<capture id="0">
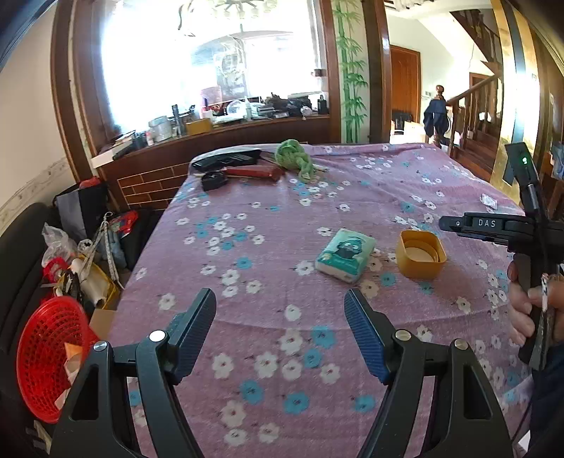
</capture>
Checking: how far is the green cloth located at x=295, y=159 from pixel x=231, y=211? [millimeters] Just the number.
219

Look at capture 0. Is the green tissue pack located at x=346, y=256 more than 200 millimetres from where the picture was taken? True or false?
True.

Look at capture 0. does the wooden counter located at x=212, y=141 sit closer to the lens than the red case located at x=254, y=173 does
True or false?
False.

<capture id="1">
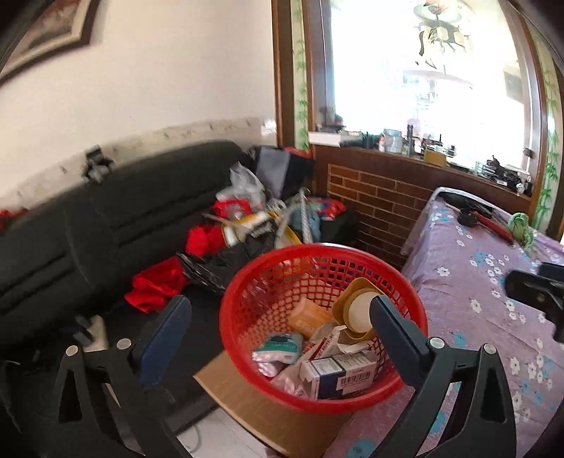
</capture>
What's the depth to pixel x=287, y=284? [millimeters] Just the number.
287

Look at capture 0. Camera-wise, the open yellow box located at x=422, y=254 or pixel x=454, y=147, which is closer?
open yellow box located at x=422, y=254

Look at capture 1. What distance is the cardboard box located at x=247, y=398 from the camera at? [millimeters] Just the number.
255

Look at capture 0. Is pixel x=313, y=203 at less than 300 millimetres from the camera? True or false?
False.

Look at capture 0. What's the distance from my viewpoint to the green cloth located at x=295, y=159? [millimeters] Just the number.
508

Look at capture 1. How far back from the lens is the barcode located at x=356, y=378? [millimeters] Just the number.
178

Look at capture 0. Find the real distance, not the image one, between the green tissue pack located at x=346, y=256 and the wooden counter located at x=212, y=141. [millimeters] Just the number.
752

